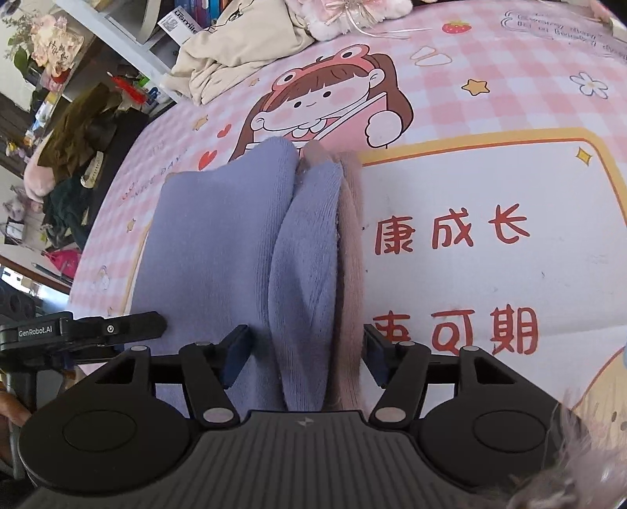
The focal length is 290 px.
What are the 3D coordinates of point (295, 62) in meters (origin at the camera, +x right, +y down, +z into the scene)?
(-0.011, -0.290, 0.355)

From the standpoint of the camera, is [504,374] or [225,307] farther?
[225,307]

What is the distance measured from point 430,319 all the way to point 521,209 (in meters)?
0.09

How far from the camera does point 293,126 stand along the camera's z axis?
0.28m

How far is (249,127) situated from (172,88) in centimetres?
30.4

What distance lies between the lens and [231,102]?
0.40 metres

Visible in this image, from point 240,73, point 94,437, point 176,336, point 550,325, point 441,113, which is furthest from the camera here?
point 240,73

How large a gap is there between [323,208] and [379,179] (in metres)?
0.08

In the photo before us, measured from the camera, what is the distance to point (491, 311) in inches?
5.20

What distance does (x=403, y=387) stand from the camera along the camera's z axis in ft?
0.22

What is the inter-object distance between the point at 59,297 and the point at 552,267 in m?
3.22

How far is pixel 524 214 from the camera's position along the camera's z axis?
0.14 meters

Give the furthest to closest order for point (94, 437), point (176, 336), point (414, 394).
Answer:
point (176, 336)
point (414, 394)
point (94, 437)

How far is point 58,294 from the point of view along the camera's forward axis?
2.08 meters

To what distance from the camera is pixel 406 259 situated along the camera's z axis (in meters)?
0.17

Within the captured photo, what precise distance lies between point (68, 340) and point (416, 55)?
38.7 cm

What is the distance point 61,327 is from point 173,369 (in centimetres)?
11.1

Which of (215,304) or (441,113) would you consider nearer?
(215,304)

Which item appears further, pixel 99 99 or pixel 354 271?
pixel 99 99

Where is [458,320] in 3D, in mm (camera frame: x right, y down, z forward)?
(84, 32, 140)

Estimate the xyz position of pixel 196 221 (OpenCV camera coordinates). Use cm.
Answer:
(-7.3, -2.7, 19.0)

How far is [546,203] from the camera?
0.13 m

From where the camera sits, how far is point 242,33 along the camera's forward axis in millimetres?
374
